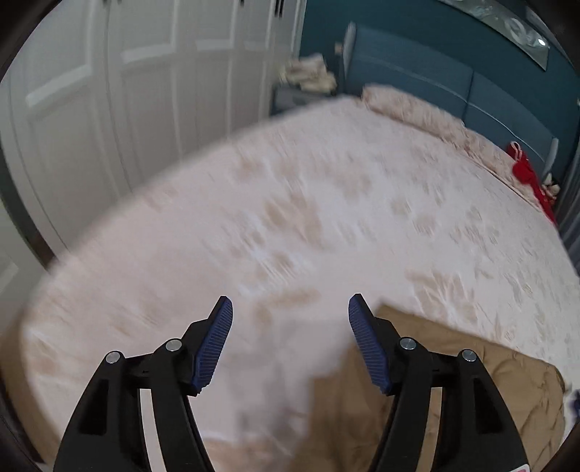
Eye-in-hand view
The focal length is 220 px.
A string stretched from pixel (324, 278) to pixel (324, 424) would measure 15.9 centimeters.
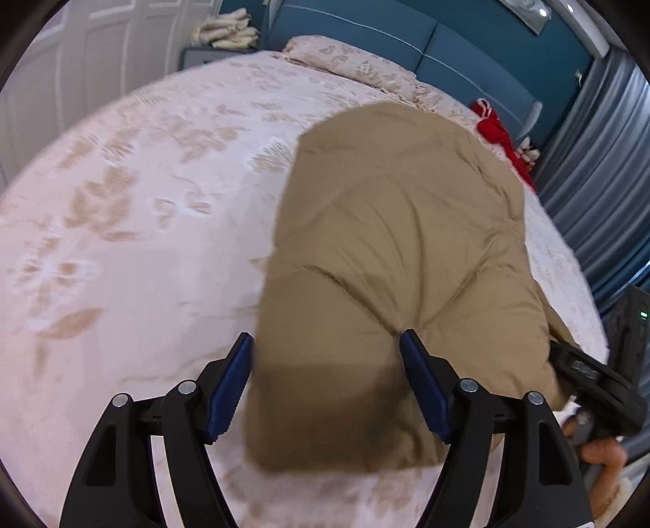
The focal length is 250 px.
A string stretched from pixel (394, 333) to pixel (534, 227) would measure 88.4 centimeters.
